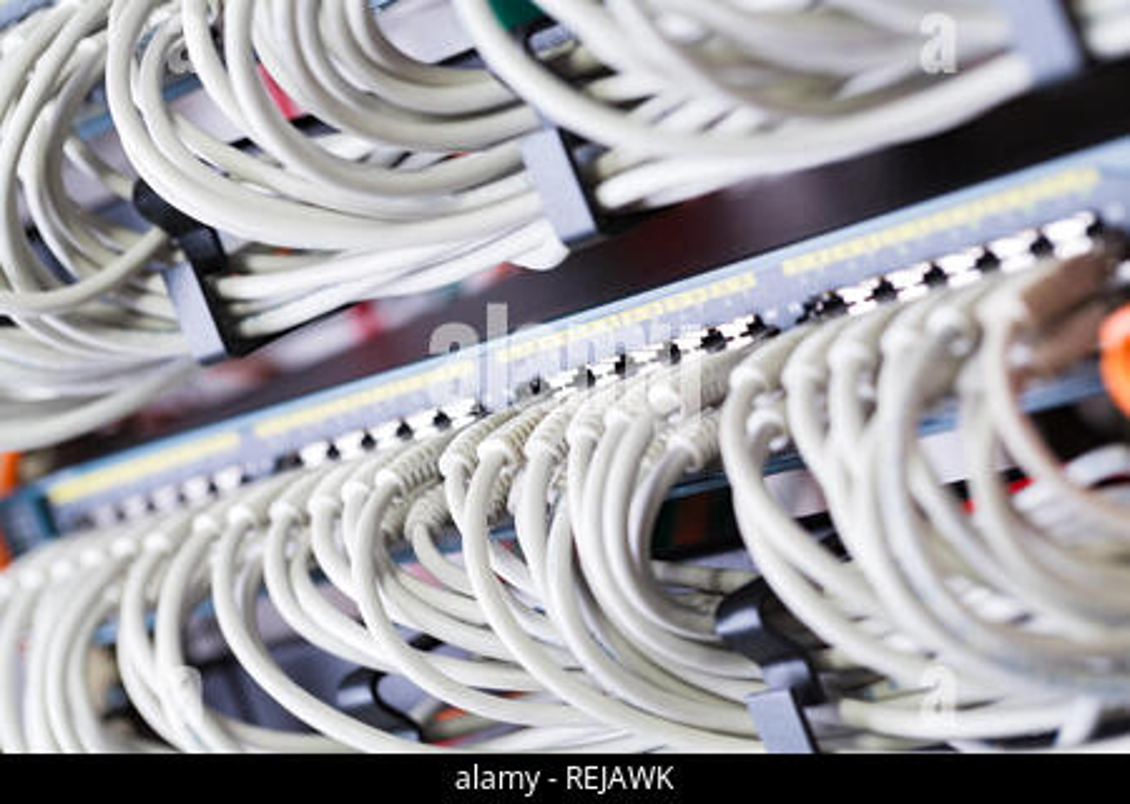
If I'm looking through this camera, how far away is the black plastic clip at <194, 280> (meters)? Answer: Its depth is about 0.46 m.
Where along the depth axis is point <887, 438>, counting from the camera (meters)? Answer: It's roughly 0.36 m from the lens.
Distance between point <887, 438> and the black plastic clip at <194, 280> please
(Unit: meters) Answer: Around 0.18 m, point to point.
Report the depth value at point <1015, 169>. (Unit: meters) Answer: Roughly 0.40 m.
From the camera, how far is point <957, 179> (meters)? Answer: I'd say 0.41 m.
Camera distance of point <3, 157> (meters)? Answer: It's about 0.44 m away.
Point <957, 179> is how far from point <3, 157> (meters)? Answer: Estimated: 0.21 m.
